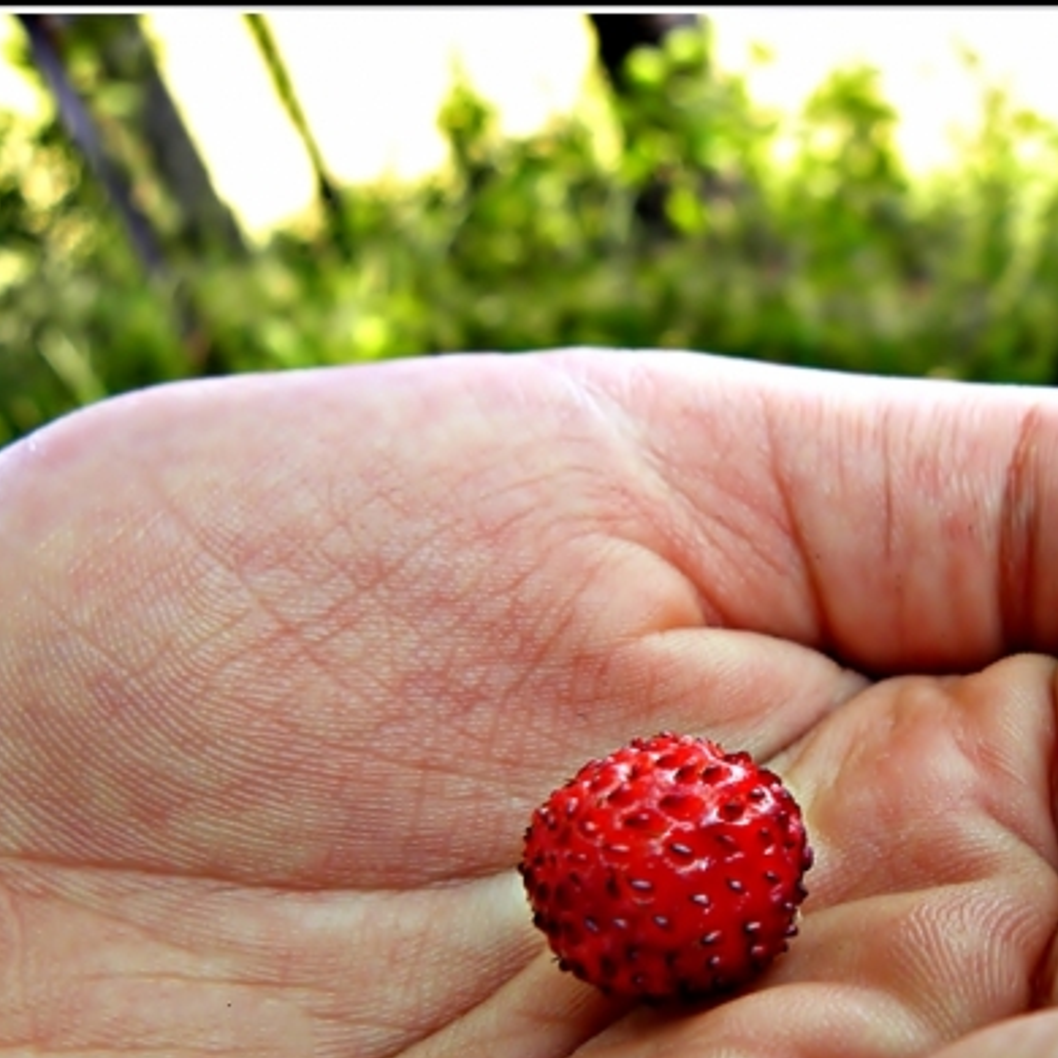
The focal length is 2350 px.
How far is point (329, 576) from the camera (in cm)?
12.5
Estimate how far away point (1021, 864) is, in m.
0.11
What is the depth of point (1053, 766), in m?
0.12
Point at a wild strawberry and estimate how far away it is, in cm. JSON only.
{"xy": [668, 869], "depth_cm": 10.8}
